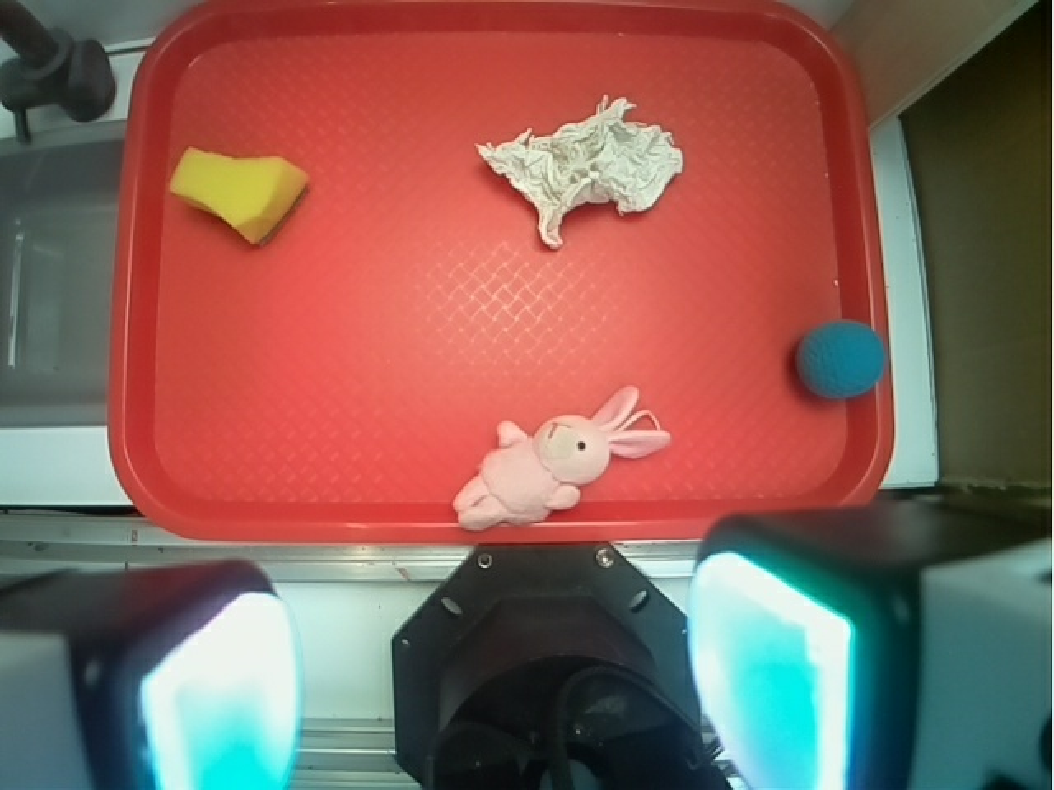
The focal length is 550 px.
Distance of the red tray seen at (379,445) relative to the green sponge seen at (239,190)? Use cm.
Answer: 14.5 centimetres or so.
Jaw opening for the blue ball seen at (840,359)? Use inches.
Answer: 1.7 inches, roughly.
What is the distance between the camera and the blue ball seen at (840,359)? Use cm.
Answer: The camera is 26.4 centimetres from the blue ball seen at (840,359).
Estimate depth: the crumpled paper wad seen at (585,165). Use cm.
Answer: 27.4 centimetres from the camera.
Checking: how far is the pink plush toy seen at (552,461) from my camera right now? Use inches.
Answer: It's roughly 9.9 inches from the lens.
